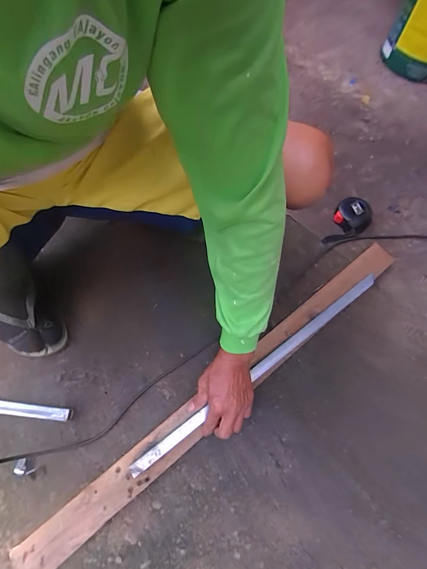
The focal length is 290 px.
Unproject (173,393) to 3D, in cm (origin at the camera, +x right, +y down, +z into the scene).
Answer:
(-7.6, 20.8, 55.3)

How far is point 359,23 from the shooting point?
3.515ft

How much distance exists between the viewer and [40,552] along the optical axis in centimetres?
44.2

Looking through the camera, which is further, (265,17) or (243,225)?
(243,225)

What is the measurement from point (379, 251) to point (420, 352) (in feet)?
0.783

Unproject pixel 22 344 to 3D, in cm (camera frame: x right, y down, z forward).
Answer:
(-36.4, 11.5, 55.1)

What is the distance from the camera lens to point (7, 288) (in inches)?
21.59

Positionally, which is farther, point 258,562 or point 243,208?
point 258,562

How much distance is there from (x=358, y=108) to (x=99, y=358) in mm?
1055

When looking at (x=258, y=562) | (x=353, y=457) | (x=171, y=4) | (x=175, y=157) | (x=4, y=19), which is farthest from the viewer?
(x=353, y=457)

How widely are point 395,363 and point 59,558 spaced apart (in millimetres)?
681

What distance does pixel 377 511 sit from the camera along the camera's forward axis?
486mm

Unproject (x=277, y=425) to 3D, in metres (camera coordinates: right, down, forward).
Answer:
(0.119, 0.262, 0.538)

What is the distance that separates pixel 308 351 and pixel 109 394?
1.315 feet

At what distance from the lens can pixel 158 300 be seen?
0.630m

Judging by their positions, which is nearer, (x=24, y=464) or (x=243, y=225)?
(x=243, y=225)

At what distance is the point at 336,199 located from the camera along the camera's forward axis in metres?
0.745

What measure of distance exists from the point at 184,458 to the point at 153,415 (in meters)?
0.092

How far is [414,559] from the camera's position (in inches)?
18.17

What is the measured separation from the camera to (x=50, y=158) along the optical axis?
0.327 meters

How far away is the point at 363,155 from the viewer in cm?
85.6

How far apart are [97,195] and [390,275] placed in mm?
631

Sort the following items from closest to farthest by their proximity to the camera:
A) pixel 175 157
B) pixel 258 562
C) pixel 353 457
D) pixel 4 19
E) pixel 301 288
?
1. pixel 4 19
2. pixel 175 157
3. pixel 258 562
4. pixel 353 457
5. pixel 301 288
